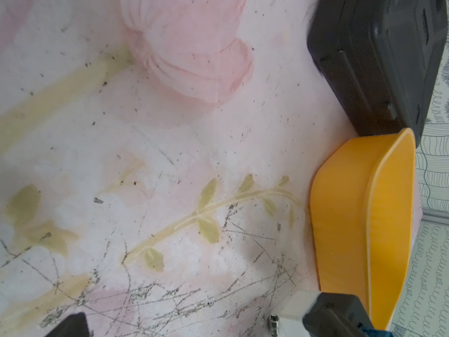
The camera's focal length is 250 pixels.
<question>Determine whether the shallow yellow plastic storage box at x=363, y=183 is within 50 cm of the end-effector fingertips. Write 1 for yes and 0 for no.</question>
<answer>1</answer>
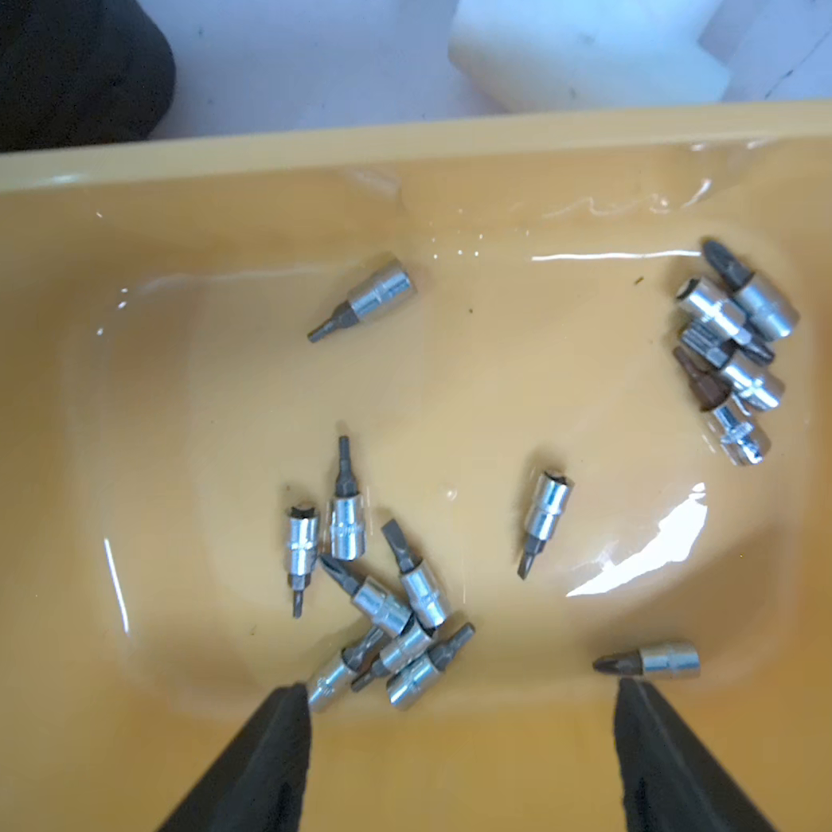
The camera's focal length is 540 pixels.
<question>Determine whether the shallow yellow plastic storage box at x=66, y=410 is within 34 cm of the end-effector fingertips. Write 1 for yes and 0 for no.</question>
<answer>1</answer>
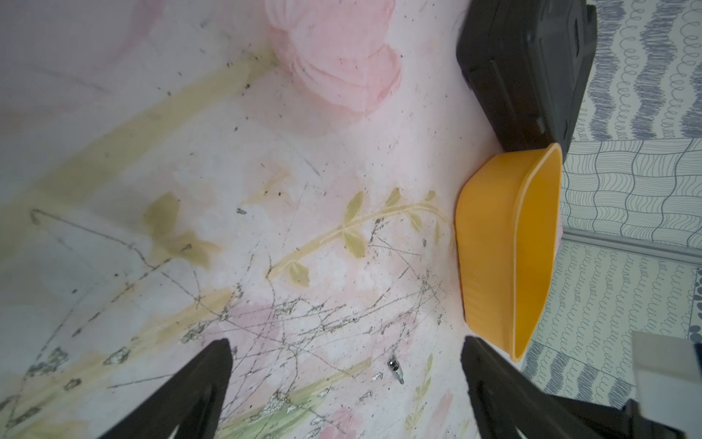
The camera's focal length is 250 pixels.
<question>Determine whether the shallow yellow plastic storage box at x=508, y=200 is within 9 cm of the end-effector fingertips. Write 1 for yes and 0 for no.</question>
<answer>0</answer>
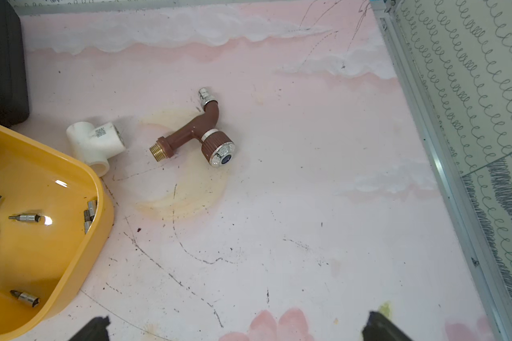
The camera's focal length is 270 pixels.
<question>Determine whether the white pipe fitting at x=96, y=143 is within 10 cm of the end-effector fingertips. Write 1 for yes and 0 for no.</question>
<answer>0</answer>
